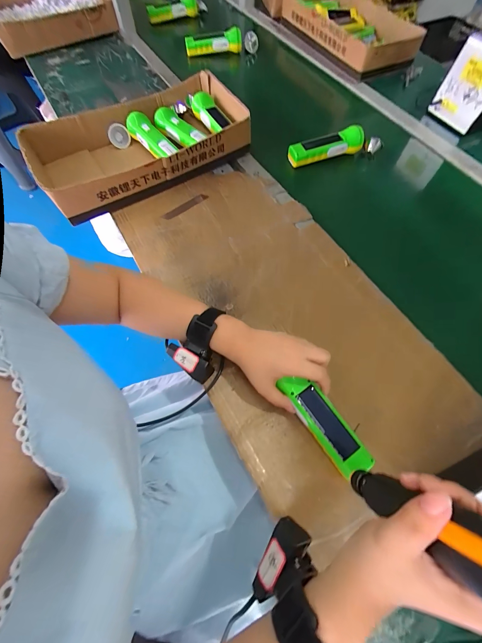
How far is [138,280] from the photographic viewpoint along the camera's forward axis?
386 millimetres

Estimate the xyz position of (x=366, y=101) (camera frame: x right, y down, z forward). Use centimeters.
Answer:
(35.6, -62.4, 75.5)

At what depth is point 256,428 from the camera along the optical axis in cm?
36.3

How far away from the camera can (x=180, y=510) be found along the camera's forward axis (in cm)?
37.1

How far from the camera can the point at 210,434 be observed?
1.479ft

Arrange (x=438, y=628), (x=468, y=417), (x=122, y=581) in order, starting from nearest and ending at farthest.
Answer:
(x=122, y=581)
(x=438, y=628)
(x=468, y=417)

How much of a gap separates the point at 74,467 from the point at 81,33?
1.139m

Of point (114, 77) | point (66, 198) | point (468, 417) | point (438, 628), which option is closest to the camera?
point (438, 628)

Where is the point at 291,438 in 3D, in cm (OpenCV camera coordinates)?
(6.9, 15.9, 36.0)

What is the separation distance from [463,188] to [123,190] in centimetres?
77.7

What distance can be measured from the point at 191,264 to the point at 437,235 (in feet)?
2.267

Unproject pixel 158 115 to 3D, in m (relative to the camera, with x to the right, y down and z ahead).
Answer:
(-0.179, -0.448, 0.577)

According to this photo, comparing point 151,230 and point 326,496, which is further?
point 151,230

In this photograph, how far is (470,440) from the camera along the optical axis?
36.1 centimetres

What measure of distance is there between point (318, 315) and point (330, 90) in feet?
2.594

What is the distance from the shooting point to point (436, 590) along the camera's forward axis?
0.535ft

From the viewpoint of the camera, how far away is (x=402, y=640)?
27.9cm

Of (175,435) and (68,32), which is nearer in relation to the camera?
(175,435)

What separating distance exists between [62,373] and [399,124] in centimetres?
95.5

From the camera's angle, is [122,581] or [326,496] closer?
[122,581]

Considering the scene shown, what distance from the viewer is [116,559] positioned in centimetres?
18.9

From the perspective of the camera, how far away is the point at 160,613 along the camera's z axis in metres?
0.303

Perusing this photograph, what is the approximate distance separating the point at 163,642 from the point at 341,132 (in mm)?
894
